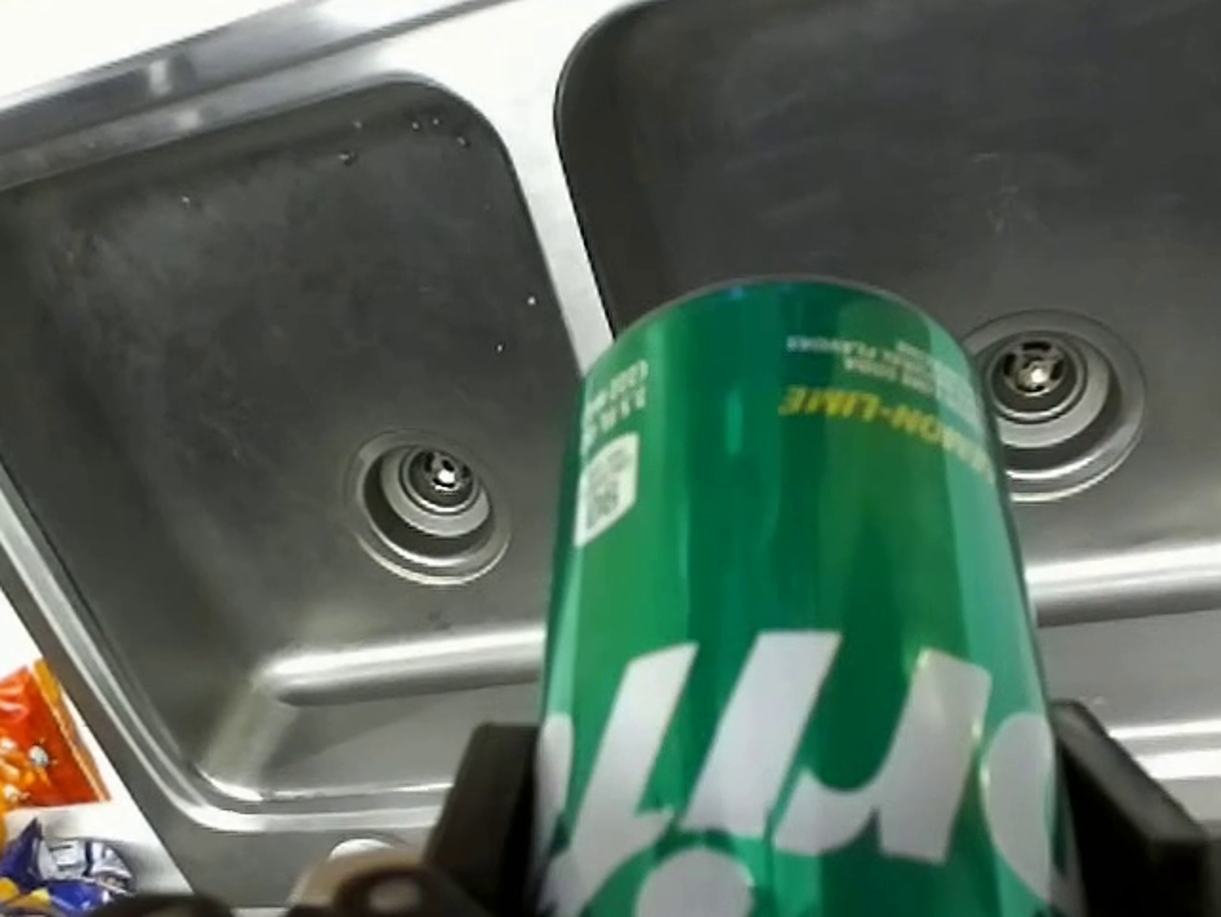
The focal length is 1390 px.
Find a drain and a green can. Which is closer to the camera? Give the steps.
Drain: at (1058, 368), depth ≈ 73.4 cm
Green can: at (803, 828), depth ≈ 11.7 cm
Comparison: 11.7 < 73.4
Closer: green can
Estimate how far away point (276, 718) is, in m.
0.99
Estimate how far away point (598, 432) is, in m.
0.17
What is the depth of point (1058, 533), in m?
0.79
